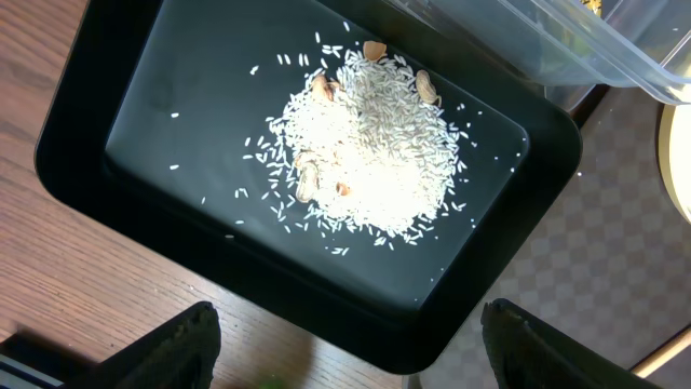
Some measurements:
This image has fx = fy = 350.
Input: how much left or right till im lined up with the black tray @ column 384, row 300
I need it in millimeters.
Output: 27 mm to the right
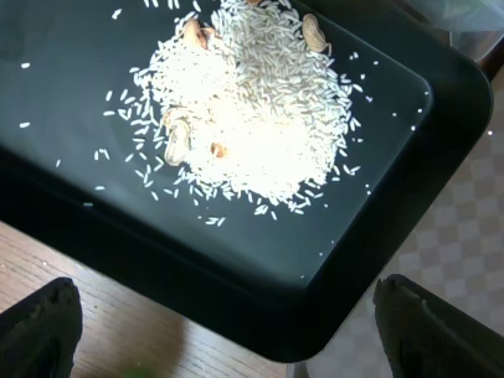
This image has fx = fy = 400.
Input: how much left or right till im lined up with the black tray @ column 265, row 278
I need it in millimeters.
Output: 26 mm to the right
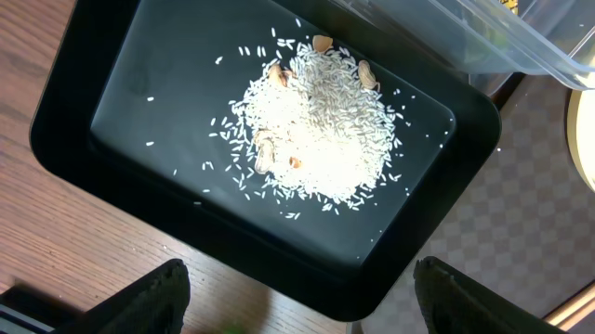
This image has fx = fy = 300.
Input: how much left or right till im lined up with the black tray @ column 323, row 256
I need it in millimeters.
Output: 20 mm to the right
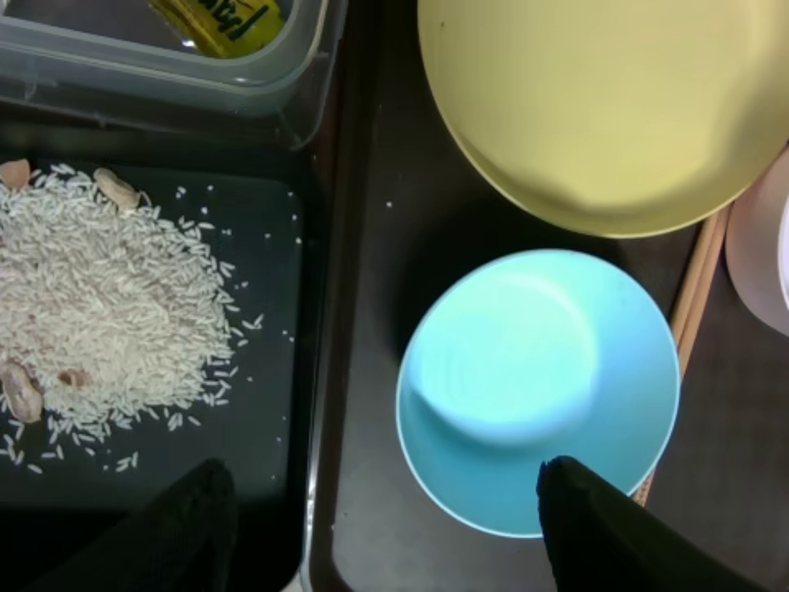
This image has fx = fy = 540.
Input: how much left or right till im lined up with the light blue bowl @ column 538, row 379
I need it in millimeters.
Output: 76 mm to the right
